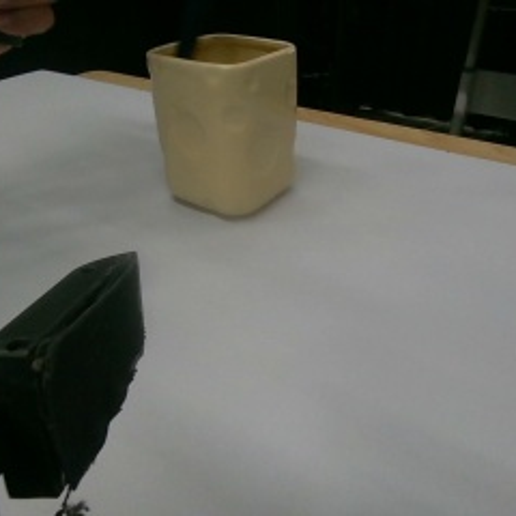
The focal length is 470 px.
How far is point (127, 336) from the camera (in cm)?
8.6
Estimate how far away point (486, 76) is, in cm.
158.9
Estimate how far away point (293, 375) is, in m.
0.232
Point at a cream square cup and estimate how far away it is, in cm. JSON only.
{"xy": [224, 91], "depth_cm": 28.7}
